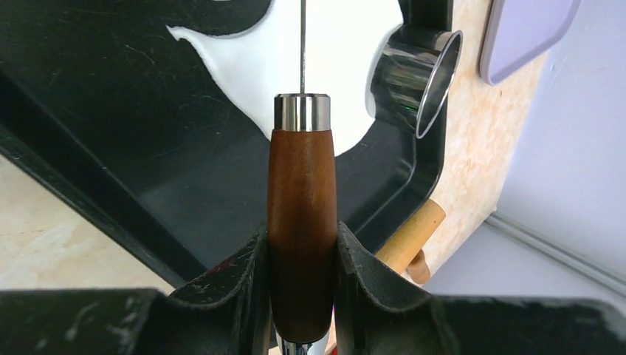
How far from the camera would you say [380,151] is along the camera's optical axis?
0.915ft

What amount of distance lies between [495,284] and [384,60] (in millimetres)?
578

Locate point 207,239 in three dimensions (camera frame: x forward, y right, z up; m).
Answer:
(0.196, -0.065, -0.037)

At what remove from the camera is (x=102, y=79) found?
0.125 metres

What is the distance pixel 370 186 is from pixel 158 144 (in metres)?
0.193

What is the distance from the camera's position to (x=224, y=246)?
0.208m

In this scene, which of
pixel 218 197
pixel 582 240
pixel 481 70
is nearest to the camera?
pixel 218 197

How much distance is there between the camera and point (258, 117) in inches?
6.85

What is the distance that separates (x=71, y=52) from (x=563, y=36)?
531mm

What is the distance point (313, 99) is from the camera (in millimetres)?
111

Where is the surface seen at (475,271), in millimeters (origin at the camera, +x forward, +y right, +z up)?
(633, 323, -183)

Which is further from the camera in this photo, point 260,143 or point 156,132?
point 260,143

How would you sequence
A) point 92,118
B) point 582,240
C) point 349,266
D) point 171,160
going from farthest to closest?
point 582,240
point 171,160
point 92,118
point 349,266

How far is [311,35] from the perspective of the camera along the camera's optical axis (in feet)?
0.564

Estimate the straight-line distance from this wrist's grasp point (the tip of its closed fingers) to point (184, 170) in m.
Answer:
0.070

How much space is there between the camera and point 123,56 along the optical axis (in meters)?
0.126

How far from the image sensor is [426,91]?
0.624 ft

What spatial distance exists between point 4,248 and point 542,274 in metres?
0.762

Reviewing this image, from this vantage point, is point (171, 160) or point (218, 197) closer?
point (171, 160)

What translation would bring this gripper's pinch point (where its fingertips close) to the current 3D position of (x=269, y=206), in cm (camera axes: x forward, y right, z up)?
(-3.2, -1.2, 1.1)

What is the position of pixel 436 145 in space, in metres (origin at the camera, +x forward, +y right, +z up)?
(0.302, 0.117, 0.033)

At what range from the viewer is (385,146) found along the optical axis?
280 mm

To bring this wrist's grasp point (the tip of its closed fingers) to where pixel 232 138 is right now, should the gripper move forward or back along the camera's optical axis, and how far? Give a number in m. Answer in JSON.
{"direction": "forward", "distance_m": 0.027}

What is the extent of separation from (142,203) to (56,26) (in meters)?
0.082

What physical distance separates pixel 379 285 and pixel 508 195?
68.4 cm

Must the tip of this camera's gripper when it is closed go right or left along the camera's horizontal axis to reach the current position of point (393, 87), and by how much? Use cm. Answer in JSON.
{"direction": "right", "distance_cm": 5.6}

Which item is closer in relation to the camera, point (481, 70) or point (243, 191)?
point (243, 191)
